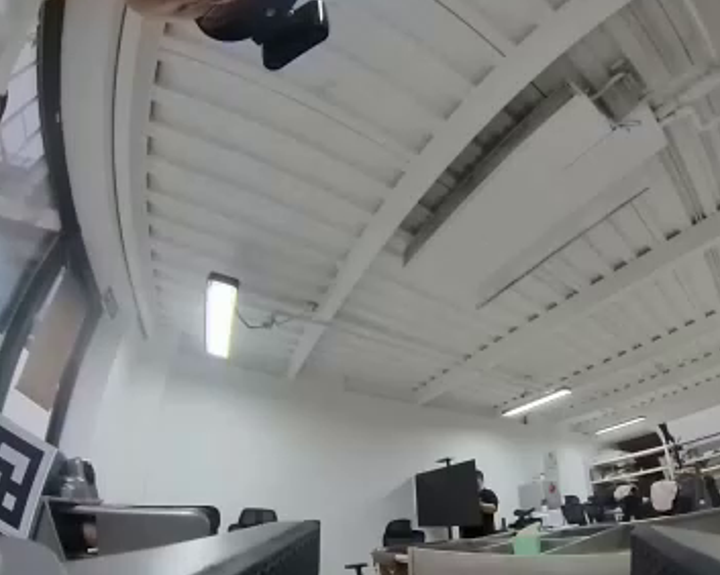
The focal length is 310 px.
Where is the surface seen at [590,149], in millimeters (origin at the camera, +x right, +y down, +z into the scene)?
(1009, -732, 1193)

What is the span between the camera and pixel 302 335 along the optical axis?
334.6cm

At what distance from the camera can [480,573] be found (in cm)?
39.5

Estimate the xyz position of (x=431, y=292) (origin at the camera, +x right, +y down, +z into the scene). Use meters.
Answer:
(0.615, 0.033, 2.704)

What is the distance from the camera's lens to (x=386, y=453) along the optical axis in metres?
3.881

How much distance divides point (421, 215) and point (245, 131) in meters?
1.172

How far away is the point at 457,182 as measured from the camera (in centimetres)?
187.5

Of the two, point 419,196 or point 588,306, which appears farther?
point 588,306

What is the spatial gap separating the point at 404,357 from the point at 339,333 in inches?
35.57

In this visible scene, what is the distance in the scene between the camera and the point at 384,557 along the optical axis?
728 millimetres

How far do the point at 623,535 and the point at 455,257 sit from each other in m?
1.718

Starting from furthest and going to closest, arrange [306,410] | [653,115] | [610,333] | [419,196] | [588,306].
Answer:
1. [306,410]
2. [610,333]
3. [588,306]
4. [419,196]
5. [653,115]

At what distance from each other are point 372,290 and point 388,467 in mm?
2600

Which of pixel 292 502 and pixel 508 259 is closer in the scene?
pixel 508 259

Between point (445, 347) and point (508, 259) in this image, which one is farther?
point (445, 347)

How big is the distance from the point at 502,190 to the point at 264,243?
5.673 feet

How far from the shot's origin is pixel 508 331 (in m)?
3.054

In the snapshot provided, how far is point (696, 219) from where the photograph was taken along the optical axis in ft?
4.969

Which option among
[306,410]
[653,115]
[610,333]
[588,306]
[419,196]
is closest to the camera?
[653,115]

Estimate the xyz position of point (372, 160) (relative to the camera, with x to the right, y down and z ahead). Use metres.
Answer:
(0.045, -0.749, 1.878)

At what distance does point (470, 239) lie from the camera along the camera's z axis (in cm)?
179.2

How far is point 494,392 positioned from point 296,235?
12.208 ft

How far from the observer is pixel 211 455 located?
3168mm
